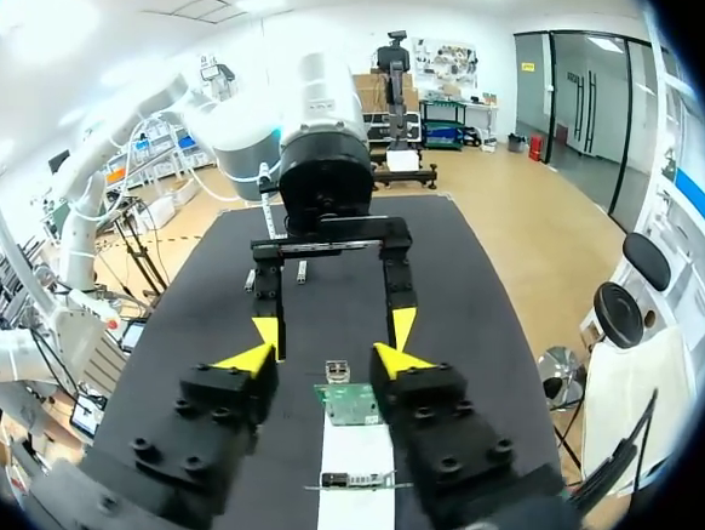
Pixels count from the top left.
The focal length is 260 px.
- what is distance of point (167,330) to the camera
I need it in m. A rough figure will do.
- Roughly 0.4m.
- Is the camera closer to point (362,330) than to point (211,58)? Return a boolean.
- True
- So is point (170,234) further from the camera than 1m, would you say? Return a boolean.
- True
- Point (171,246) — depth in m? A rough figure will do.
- It's about 2.0m away.
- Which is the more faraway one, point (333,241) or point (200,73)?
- Point (200,73) is further.
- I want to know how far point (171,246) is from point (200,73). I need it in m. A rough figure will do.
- Somewhere around 2.8m.
